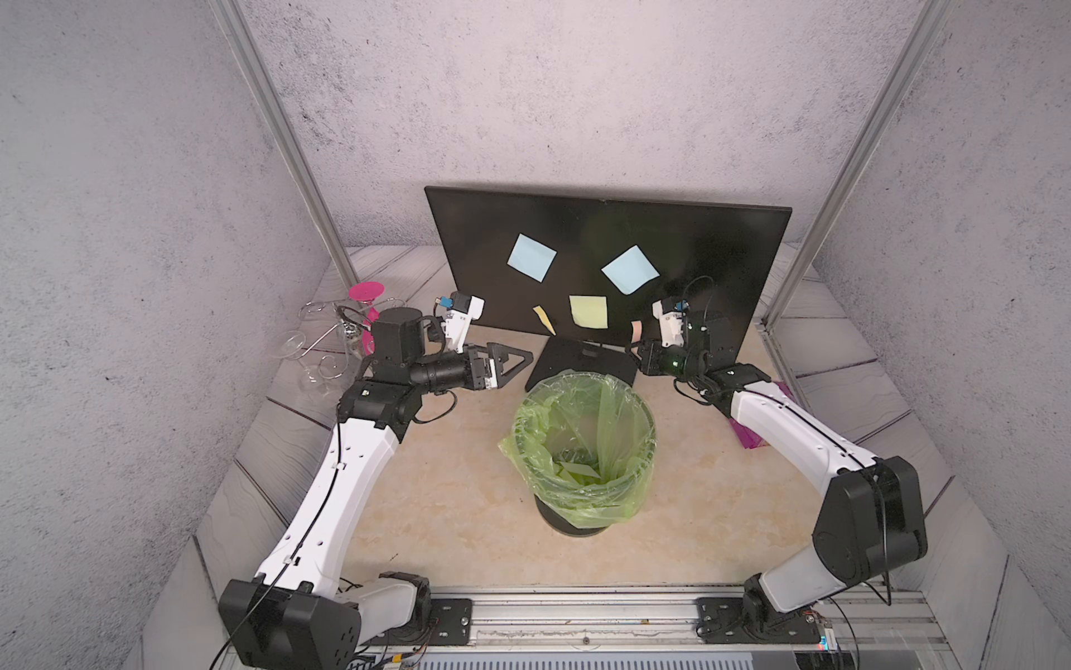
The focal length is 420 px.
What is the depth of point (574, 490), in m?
0.621
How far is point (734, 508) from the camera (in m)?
0.879
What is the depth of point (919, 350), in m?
0.771
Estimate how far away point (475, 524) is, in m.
0.863
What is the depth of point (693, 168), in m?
0.932
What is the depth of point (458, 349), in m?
0.617
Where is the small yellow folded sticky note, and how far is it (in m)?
(540, 313), 0.921 m
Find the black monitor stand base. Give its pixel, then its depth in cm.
(561, 354), 114.1 cm
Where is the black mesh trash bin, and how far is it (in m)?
(584, 531), 0.848 m
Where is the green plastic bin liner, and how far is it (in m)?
(584, 443), 0.875 m
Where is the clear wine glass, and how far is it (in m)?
(329, 366), 0.779 m
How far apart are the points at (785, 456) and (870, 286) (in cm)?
57.4
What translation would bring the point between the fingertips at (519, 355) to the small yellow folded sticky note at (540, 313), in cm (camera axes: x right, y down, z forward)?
3.1, -9.1, 23.3
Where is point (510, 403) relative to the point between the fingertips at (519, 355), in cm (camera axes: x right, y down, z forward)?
-1.8, 8.3, 4.6
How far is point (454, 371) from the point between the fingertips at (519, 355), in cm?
11.9
